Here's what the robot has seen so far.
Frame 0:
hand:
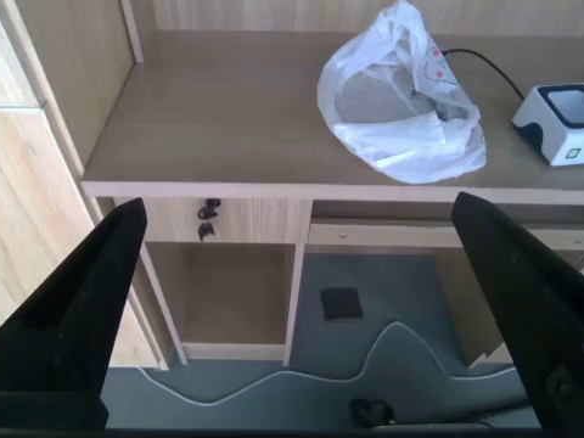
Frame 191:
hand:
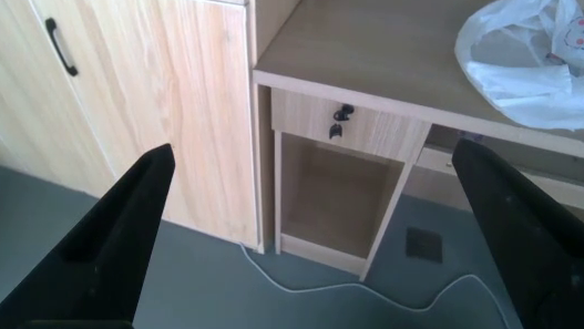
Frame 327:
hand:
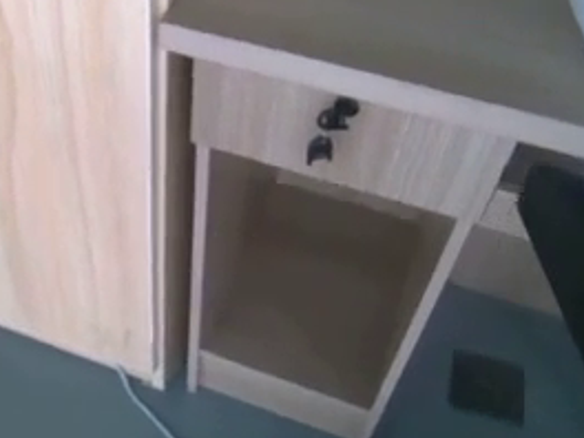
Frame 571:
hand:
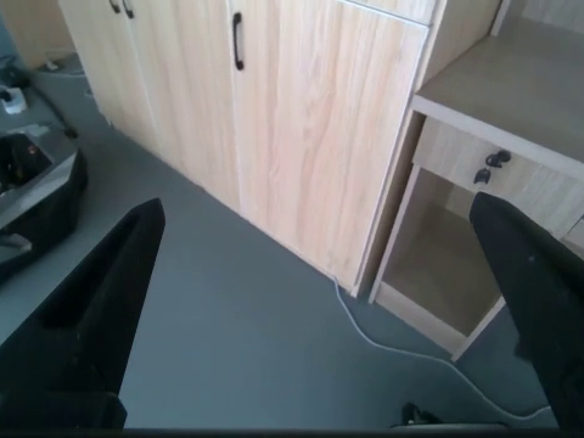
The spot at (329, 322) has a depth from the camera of 1117 mm.
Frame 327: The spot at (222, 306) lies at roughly 1066 mm from the camera.
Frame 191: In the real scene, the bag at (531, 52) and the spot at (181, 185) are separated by 806 mm, point to point.
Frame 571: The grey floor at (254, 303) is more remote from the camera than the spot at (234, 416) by 183 mm.
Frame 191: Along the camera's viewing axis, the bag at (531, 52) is 695 mm out.
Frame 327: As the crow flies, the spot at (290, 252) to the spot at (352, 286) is 105 mm.
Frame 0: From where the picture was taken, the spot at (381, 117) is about 641 mm away.
